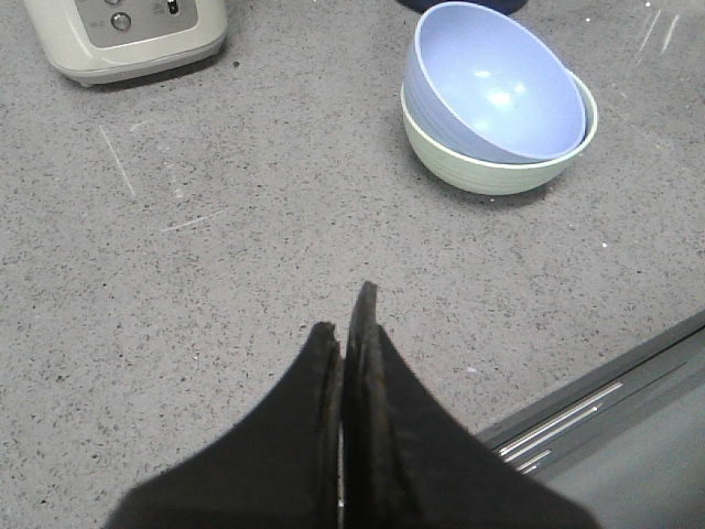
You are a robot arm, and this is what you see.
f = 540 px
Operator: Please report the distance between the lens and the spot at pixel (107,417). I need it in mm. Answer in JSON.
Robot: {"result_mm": 288}
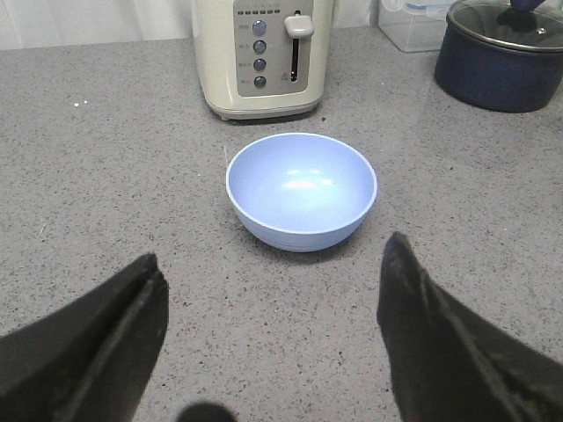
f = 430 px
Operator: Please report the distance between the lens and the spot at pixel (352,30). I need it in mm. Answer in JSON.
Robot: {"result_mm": 746}
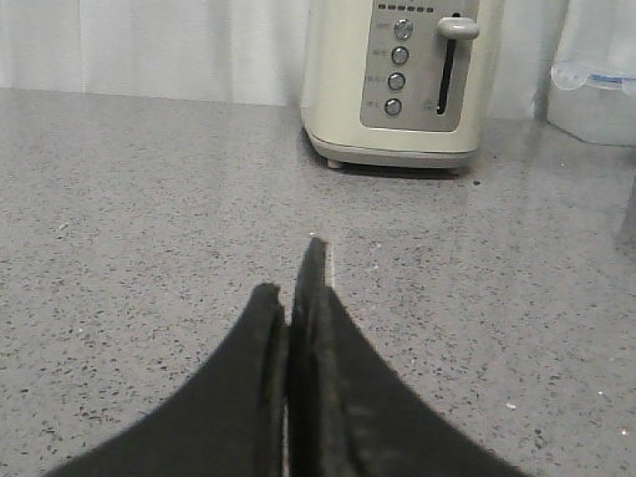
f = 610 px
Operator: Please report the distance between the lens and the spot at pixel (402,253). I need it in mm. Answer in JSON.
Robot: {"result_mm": 385}
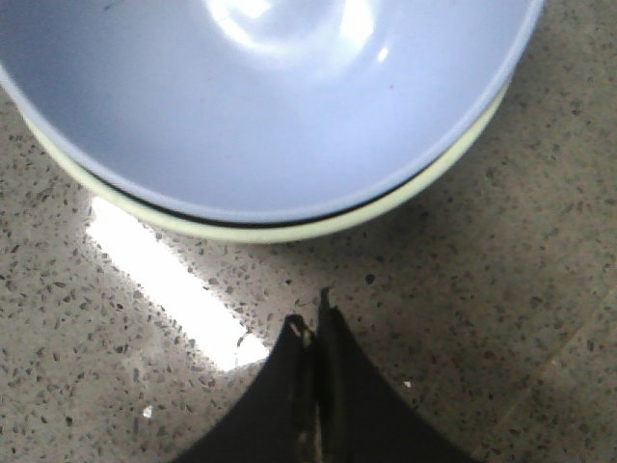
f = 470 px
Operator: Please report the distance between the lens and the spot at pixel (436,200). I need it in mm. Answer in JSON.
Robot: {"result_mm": 170}
